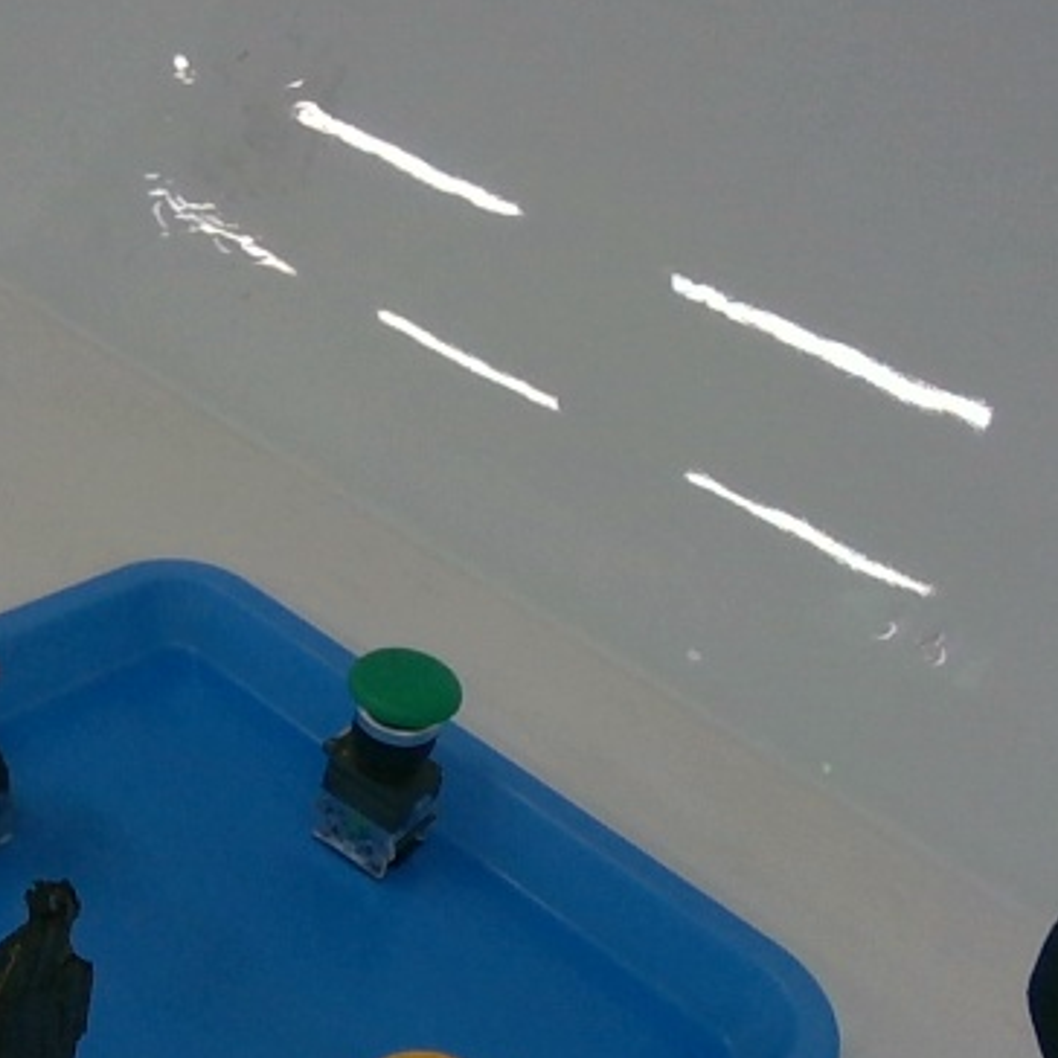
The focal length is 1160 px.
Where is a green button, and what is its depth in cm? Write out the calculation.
Pixel: (408, 690)
Edges: (350, 690), (460, 690)
Apparent size = 460 - 350 = 110 px
Actual size ≈ 3.6 cm
Distance from the camera = focal length · actual size / apparent size = 1160 · 3.6 / 110 = 38.0 cm
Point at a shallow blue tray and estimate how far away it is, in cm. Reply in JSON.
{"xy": [652, 1039], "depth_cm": 38.7}
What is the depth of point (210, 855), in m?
0.406
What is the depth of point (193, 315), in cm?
68.8
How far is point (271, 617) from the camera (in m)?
0.474
